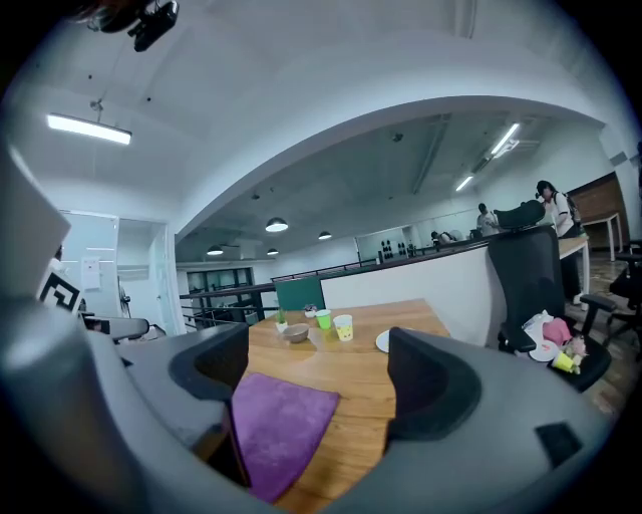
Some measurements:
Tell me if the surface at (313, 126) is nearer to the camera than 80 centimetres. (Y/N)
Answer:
N
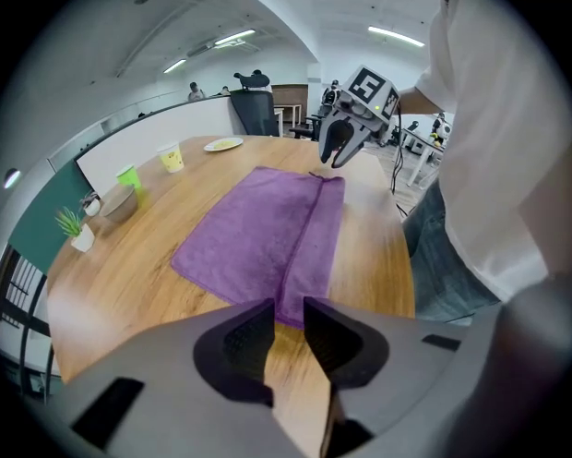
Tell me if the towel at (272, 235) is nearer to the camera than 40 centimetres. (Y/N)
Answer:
Y
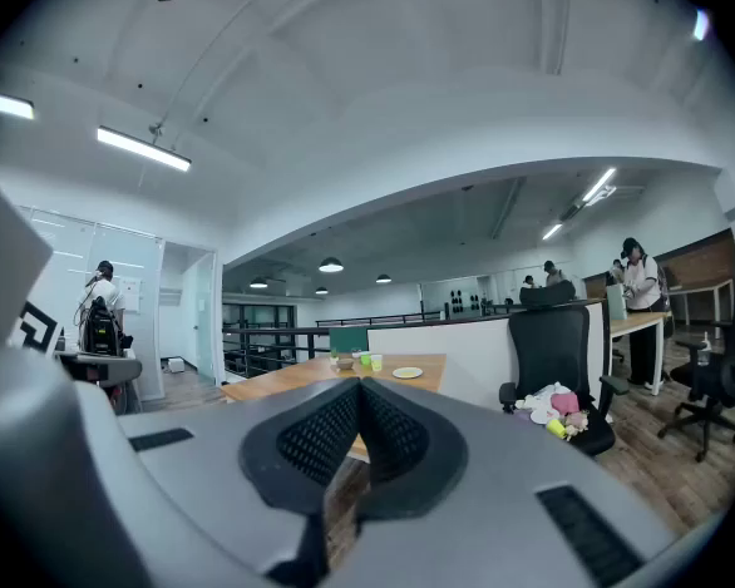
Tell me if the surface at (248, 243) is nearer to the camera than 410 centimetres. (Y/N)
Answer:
Y
